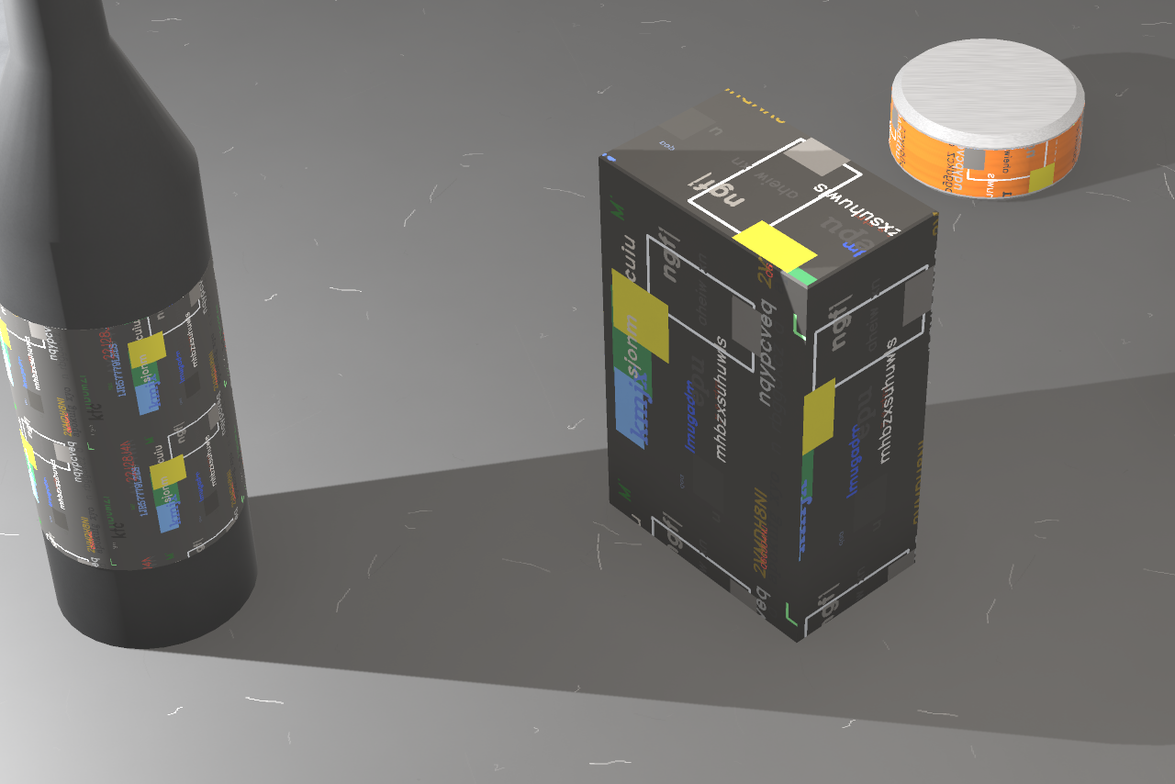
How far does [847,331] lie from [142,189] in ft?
0.780

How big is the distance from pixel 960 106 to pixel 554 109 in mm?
192

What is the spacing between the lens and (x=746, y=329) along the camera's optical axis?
2.991 ft

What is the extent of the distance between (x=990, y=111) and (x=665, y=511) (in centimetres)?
27.8

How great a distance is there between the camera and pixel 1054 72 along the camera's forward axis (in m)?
1.198

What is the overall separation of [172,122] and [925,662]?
0.329 meters

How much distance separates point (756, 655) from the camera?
975 millimetres

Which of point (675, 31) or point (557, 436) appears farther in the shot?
point (675, 31)

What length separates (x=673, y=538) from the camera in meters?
1.013

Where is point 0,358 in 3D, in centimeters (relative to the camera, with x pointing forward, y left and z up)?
(111.9, 24.4, 1.4)

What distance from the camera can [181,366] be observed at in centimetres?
91.6

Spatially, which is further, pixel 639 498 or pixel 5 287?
pixel 639 498

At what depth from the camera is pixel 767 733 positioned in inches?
37.24

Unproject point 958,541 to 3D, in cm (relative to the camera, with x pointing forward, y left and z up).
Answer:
(101.8, -14.1, -5.6)

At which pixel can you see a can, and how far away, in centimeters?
(986, 119), 117.1 centimeters

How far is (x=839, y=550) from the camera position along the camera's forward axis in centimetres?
96.7

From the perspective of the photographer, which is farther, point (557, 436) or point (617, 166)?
point (557, 436)

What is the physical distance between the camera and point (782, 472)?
3.066 ft
